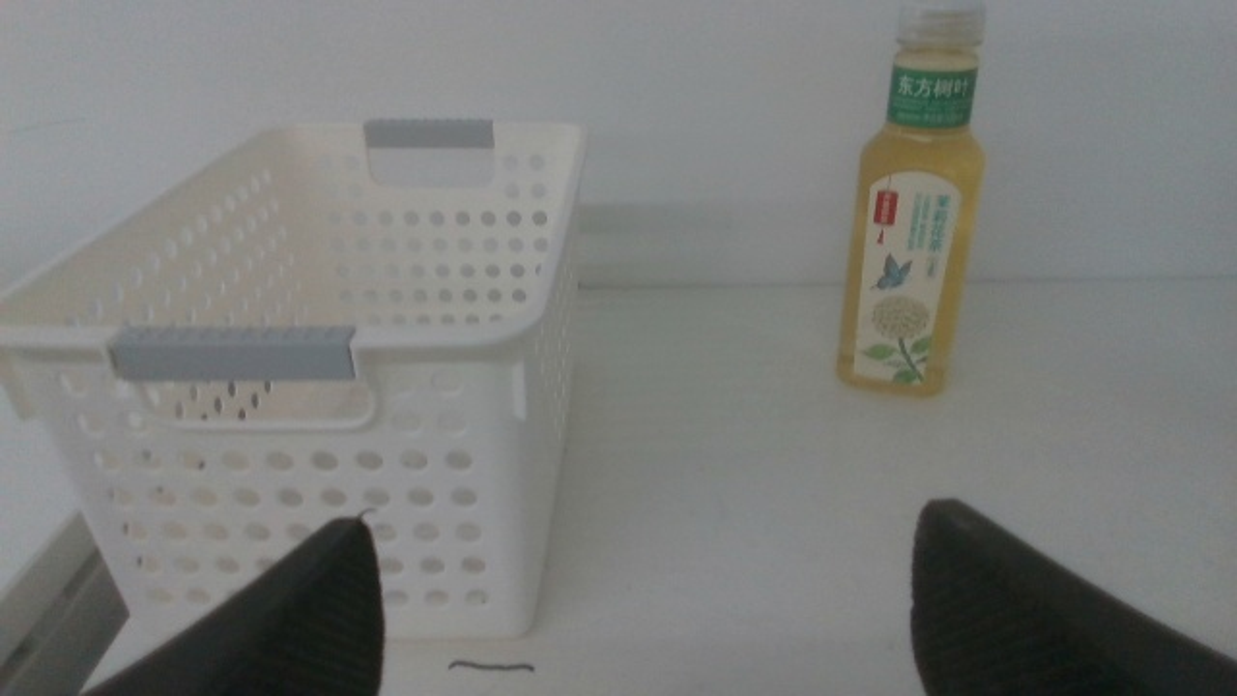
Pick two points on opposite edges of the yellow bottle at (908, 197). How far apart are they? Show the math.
Physical size ≈ 5.8 cm
Endpoints: (859, 191), (976, 206)
Apparent size = sqrt((976 - 859)^2 + (206 - 191)^2) = 118 px
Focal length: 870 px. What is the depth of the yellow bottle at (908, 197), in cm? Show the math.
Depth = focal length * physical size / apparent size = 870 * 5.8 / 118 = 42.8 cm
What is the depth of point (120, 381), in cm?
27.9
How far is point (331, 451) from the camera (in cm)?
28.4
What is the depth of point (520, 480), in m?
0.293
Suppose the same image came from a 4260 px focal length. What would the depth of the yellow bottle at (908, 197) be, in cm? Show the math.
Depth = focal length * physical size / apparent size = 4260 * 5.8 / 118 = 209.4 cm
